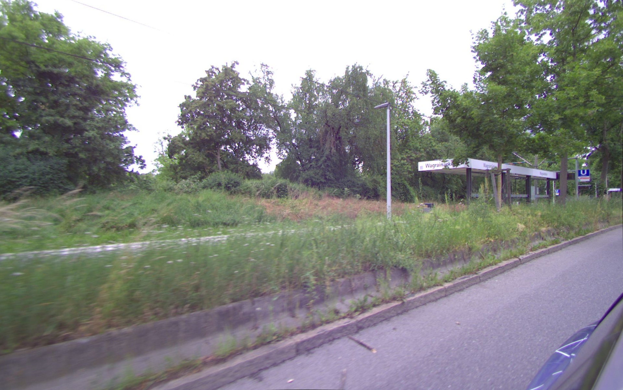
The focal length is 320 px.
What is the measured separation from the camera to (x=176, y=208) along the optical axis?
681 inches

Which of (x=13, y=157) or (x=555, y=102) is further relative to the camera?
(x=13, y=157)

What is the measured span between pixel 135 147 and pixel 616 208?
28082 mm

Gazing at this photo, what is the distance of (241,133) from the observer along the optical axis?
105 feet

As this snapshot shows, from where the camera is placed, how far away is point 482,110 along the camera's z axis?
974cm

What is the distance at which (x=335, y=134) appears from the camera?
2553 centimetres

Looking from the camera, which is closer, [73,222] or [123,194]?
[73,222]

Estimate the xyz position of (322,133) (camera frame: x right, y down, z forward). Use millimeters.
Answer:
(1413, -5286, 30550)

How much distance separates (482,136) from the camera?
11577mm

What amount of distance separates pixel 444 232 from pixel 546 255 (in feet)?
11.7

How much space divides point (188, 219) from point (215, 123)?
1285 centimetres

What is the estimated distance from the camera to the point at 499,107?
10086 millimetres

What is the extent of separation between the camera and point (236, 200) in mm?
20829

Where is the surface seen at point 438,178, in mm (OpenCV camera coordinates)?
(17017, -1644, 41835)

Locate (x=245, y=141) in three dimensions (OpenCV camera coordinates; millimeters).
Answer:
(-6191, -4784, 32003)

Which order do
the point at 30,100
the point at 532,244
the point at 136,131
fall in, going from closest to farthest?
the point at 532,244 → the point at 30,100 → the point at 136,131

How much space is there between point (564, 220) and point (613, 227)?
573 cm

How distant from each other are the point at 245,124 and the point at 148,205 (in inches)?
619

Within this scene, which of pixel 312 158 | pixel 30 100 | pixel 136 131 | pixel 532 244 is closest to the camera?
pixel 532 244

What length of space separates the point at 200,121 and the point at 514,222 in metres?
22.6

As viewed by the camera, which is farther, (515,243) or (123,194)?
(123,194)

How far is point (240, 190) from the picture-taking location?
22.6 meters

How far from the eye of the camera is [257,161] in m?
31.2
